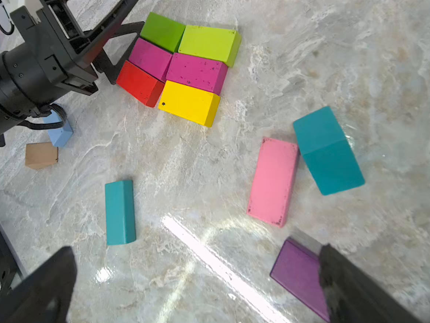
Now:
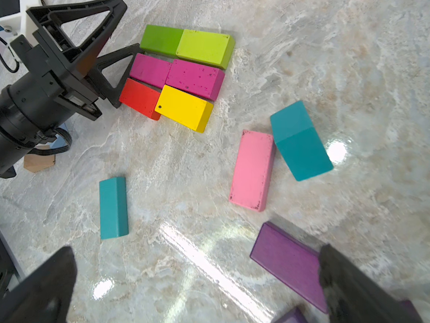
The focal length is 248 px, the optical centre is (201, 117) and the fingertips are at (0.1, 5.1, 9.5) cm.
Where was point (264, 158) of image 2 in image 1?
[287, 169]
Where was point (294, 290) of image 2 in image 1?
[318, 314]
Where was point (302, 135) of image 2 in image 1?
[332, 146]
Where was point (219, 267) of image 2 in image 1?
[234, 282]
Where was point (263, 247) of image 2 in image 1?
[285, 267]
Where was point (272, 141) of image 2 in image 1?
[297, 152]
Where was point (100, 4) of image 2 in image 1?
out of view
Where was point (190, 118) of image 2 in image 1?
[197, 113]
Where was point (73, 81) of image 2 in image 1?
[77, 70]
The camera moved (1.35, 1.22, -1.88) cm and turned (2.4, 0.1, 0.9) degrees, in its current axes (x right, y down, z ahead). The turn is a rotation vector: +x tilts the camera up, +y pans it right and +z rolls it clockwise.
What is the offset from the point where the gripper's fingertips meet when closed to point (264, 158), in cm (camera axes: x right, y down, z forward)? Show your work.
In image 1: (287, 169)
Lens distortion: small
Without the rotation = (287, 169) rotated by (-2.4, -0.1, -0.9) degrees = (288, 179)
Parallax in x = 288 - 264 = 24 px
Pixels from centre = 288 - 201 = 87 px
Depth = (focal length * move right - pixels from centre * move ahead) / parallax = (248 * 1.35 - 87 * (-1.88)) / 24 = (334.8 - (-163.56)) / 24 = 498.36 / 24 = 20.8 cm
Right of the camera ~ 5.3 cm
Down from the camera ~ 3.2 cm
Offset = (right, down, depth) - fingertips = (5.3, 3.2, 20.8) - (0.1, 5.1, 9.5) = (5.2, -1.9, 11.3) cm
Would the fingertips close on that exact spot? no
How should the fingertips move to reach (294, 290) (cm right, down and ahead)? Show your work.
In image 1: (318, 314)
Lens distortion: small
Without the rotation = (318, 314) rotated by (-2.4, -0.1, -0.9) degrees = (325, 329)
Parallax in y = 329 - 290 = 39 px
Pixels from centre = 329 - 117 = 212 px
Depth = (focal length * move down - pixels from centre * move ahead) / parallax = (248 * 1.22 - 212 * (-1.88)) / 39 = (302.56 - (-398.56)) / 39 = 701.12 / 39 = 18.0 cm
Right of the camera ~ 6.8 cm
Down from the camera ~ 11.7 cm
Offset = (right, down, depth) - fingertips = (6.8, 11.7, 18.0) - (0.1, 5.1, 9.5) = (6.7, 6.6, 8.5) cm
Would the fingertips close on that exact spot? no
